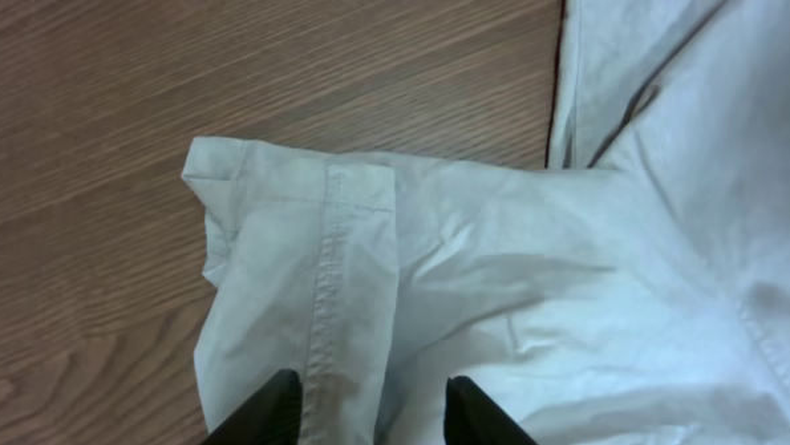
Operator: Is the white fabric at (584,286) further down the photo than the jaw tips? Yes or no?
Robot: No.
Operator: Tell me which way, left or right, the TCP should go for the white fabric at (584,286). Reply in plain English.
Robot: From the hand's current position, the white fabric at (584,286) is to the right.
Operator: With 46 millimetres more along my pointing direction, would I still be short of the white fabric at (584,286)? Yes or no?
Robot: yes
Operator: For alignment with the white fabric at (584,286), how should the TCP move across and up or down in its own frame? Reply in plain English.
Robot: To center the white fabric at (584,286) on the tool axis, the gripper moves 102 millimetres to the right and 40 millimetres down.
